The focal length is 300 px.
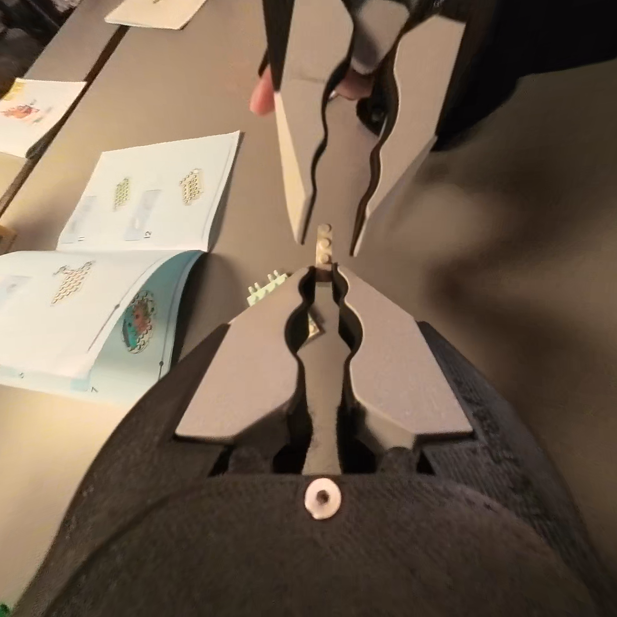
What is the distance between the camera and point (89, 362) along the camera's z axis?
164 mm

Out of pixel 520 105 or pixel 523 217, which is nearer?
pixel 523 217

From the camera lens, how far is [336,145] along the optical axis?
23.5 centimetres

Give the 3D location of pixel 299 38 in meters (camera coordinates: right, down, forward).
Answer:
(-0.003, -0.109, 0.115)

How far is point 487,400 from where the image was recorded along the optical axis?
0.229 ft

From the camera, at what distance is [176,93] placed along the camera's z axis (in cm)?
32.9

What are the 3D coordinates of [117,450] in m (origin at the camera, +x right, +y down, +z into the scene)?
(-0.038, 0.029, 0.065)

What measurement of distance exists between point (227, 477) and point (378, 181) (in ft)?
0.411

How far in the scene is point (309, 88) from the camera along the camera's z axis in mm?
120

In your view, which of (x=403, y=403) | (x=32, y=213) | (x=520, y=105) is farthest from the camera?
(x=32, y=213)

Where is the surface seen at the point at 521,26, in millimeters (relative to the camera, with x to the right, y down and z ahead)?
(139, -182, 175)

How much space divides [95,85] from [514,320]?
541mm

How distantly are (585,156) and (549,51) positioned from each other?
0.269 ft

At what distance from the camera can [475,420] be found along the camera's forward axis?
66 mm

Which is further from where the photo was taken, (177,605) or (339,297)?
(339,297)

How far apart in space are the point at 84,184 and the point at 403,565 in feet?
1.351

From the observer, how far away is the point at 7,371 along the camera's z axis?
0.265m

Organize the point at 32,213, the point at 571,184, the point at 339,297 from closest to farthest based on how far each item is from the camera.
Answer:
the point at 339,297 < the point at 571,184 < the point at 32,213

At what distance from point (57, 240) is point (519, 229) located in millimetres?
399

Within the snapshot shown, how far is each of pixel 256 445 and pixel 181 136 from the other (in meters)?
0.332

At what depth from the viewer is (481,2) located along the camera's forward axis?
4.27 inches

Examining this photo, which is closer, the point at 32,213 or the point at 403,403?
the point at 403,403

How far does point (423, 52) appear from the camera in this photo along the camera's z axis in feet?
0.376
